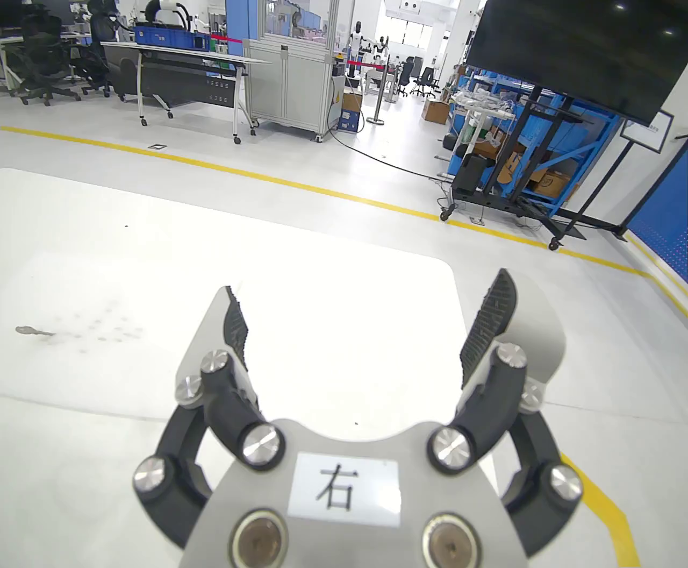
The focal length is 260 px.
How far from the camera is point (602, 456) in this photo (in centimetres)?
90.6

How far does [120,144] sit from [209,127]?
101.0cm

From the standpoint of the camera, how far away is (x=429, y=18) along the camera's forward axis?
16.639 ft

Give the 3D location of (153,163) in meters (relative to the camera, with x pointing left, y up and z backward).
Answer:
(1.804, 0.981, -2.238)

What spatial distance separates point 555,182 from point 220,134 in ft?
12.064

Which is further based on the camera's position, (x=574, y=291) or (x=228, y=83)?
(x=228, y=83)

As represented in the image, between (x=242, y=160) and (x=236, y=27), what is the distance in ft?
15.603

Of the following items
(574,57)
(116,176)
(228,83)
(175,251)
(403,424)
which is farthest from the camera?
(228,83)

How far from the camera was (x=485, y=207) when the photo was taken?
2.439 m

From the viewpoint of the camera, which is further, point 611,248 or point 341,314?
point 611,248

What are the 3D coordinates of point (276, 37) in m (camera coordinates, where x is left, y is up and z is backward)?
(0.762, 2.418, -2.527)

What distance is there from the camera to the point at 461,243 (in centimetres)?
190.7

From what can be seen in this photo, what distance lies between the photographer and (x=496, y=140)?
268.7cm

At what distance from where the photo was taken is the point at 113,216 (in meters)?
0.466

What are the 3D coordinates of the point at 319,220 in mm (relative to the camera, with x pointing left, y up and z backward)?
(213, 365, -1894)

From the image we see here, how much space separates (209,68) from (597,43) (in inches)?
124.48

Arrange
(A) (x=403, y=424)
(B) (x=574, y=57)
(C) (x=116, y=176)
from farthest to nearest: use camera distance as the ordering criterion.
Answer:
(C) (x=116, y=176), (B) (x=574, y=57), (A) (x=403, y=424)

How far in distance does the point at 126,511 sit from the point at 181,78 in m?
3.436

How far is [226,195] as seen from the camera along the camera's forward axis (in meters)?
1.980

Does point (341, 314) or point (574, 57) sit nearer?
point (341, 314)

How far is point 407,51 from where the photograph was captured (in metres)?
5.558

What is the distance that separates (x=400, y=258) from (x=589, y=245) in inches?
103.01

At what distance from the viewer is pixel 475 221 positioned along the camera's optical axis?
2197mm
